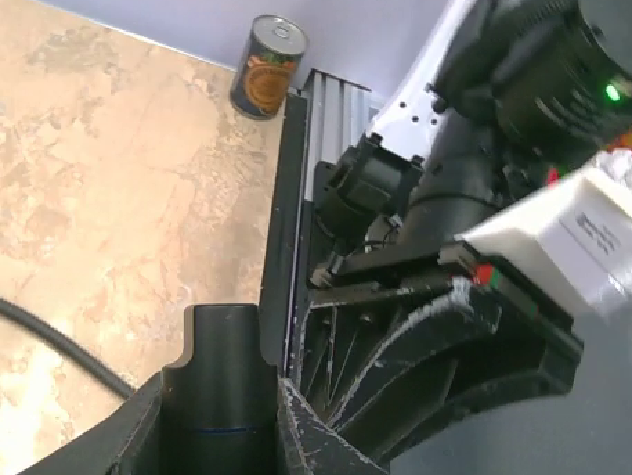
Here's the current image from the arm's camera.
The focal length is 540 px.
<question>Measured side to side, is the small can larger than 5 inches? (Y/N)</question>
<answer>N.</answer>
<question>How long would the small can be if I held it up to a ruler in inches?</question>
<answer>Approximately 4.9 inches.</answer>
